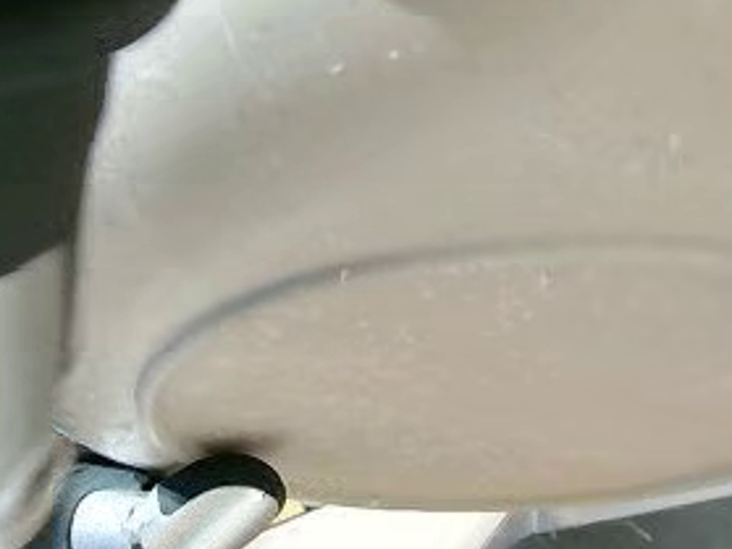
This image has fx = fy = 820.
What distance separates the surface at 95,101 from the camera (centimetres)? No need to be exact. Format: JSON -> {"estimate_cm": 7}
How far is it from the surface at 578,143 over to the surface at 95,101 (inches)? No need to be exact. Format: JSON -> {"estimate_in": 2}
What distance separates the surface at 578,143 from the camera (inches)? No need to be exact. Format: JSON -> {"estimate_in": 4}
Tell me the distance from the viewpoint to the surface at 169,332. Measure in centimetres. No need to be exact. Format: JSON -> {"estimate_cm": 14}
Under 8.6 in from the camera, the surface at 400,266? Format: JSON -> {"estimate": true}
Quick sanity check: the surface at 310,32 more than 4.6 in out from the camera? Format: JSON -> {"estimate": false}
